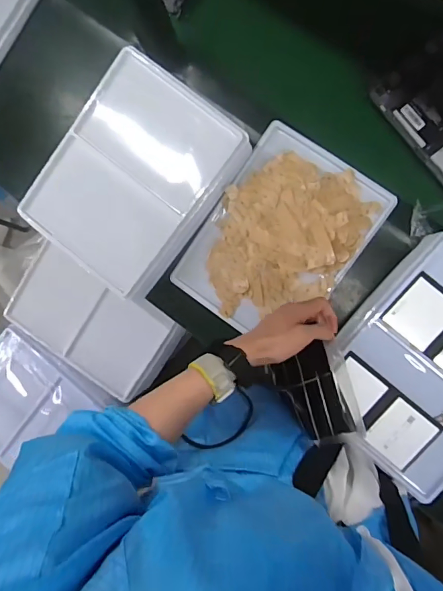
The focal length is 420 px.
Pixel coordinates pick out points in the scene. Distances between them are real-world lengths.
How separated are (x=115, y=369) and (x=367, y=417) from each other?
501 mm

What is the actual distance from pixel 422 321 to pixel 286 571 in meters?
0.466

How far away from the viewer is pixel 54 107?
88.1 centimetres

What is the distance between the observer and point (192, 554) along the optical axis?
0.234 meters

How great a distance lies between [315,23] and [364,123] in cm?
17.2

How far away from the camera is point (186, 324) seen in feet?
2.489

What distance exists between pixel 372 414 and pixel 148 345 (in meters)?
0.444

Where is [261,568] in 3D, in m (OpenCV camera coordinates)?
(0.023, 0.160, 0.247)

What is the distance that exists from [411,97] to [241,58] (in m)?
0.291

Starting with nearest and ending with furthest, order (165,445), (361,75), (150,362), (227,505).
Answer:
1. (227,505)
2. (165,445)
3. (361,75)
4. (150,362)

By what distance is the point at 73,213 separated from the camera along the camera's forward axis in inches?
28.22

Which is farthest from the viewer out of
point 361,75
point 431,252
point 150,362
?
point 150,362

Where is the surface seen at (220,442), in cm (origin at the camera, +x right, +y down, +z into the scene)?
(-0.1, 18.5, 52.9)

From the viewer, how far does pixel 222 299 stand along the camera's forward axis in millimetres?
727

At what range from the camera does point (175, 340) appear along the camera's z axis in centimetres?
84.5

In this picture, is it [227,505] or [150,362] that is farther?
[150,362]

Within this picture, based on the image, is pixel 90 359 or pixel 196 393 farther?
pixel 90 359

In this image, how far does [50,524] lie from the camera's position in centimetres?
25.5

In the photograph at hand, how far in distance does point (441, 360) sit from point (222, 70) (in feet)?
1.986

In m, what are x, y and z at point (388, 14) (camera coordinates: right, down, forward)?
(0.247, -0.415, 0.622)

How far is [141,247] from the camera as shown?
0.718 meters

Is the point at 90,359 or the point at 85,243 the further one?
the point at 90,359

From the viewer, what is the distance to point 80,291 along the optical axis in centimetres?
86.6
